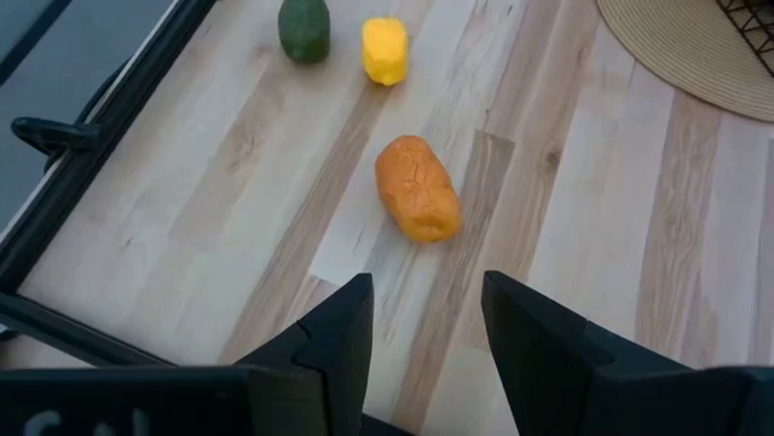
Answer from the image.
I'd like the real length of the orange toy fruit located at [417, 195], please.
=> End to end, the orange toy fruit located at [417, 195] spans about 3.5 inches.
The orange toy fruit located at [417, 195] width?
=> The physical width of the orange toy fruit located at [417, 195] comes out to 2.2 inches.
Which is more close to camera, the yellow fruit located at [385, 36] or the orange toy fruit located at [417, 195]?
=> Of the yellow fruit located at [385, 36] and the orange toy fruit located at [417, 195], the camera is closer to the orange toy fruit.
